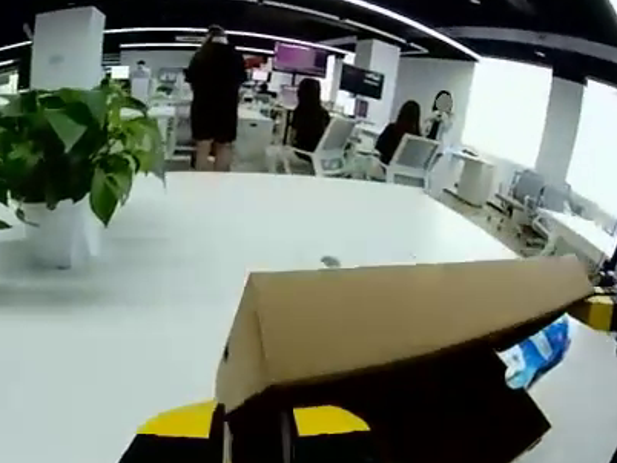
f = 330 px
- pixel (484,65) camera depth: 4831 millimeters.
- deeper object, pixel (353,151) vs pixel (2,126): Pixel (353,151).
- pixel (450,212) depth from viewpoint: 1129 millimeters.
- nearer item, pixel (168,184) vs pixel (40,244): Pixel (40,244).
